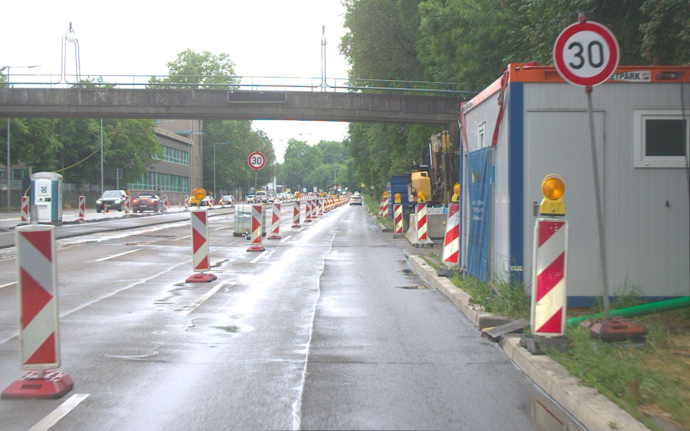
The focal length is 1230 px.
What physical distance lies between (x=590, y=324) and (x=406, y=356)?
244cm

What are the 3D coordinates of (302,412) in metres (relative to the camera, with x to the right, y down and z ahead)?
(-0.29, 1.40, 8.61)

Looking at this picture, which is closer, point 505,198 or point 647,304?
point 647,304

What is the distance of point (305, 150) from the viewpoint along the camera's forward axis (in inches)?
1621

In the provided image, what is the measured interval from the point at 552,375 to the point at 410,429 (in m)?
2.00

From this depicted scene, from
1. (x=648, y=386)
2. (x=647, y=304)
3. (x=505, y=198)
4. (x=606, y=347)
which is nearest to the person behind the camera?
(x=648, y=386)

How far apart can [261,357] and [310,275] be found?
11657 millimetres

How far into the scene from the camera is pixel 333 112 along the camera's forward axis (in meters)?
52.1

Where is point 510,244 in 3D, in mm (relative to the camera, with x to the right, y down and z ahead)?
(2107, 411, 15419)

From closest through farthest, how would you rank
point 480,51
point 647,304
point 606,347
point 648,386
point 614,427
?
point 614,427 < point 648,386 < point 606,347 < point 647,304 < point 480,51

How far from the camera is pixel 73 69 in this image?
52.3 metres

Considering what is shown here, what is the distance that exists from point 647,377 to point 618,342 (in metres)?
1.67

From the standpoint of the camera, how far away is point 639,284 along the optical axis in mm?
14250

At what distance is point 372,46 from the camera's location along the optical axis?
65336mm

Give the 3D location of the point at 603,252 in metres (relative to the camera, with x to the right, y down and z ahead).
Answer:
(2.99, 0.47, 14.10)

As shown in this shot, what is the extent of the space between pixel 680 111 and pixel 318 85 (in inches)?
1508

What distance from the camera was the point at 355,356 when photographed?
11543 mm

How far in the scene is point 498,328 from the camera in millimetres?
13738

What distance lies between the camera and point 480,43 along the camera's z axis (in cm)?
3611

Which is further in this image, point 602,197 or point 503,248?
point 503,248

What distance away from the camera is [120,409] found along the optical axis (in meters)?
8.98

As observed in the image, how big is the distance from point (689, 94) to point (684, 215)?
1.39 meters

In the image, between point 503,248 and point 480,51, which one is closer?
point 503,248
